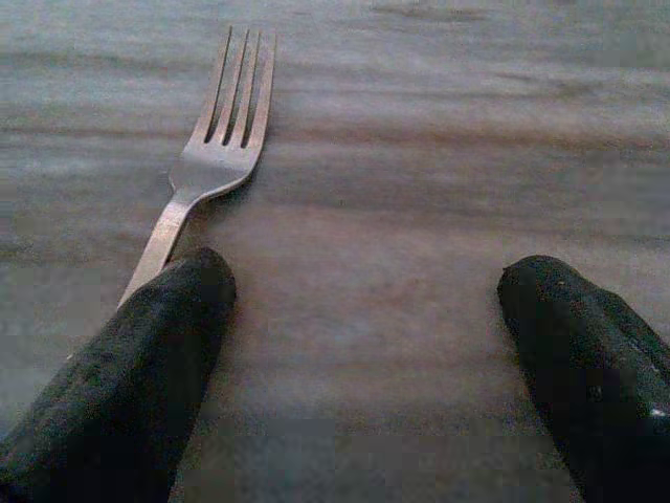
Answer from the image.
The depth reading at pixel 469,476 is 8 centimetres.
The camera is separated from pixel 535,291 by 8 centimetres.
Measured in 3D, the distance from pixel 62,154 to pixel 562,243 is 14 centimetres.
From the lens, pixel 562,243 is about 11 centimetres away.
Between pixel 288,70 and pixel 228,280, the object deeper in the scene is pixel 288,70.
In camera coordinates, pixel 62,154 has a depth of 12 centimetres.
